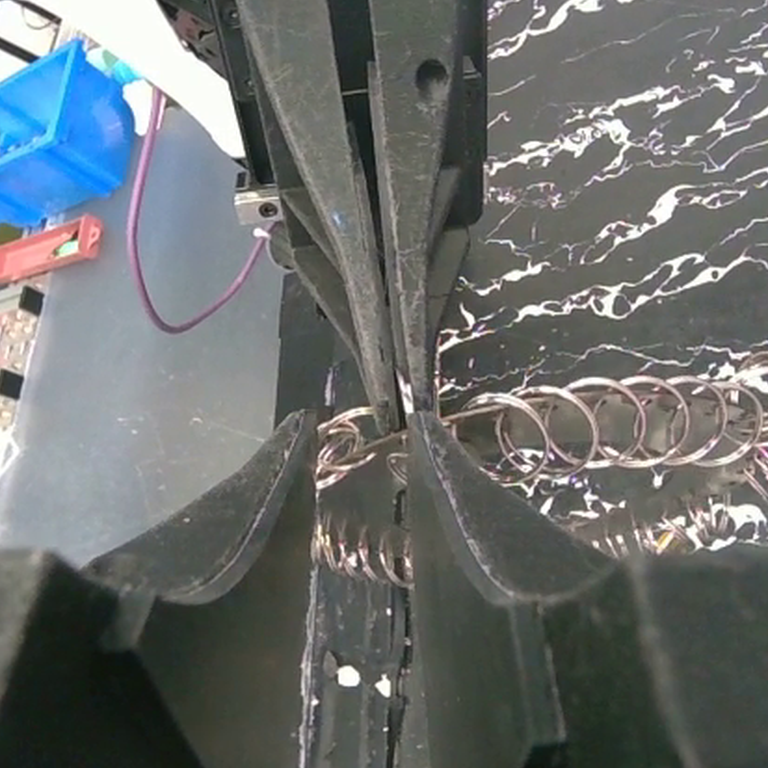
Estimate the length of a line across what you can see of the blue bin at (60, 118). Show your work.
True size ≈ 18.6 cm
Opposite edges: (2, 82), (71, 205)
Size in the image = √((71 − 2)² + (205 − 82)²) = 141 px
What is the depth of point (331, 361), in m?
0.611
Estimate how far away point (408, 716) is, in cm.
47.4
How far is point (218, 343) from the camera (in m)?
0.694
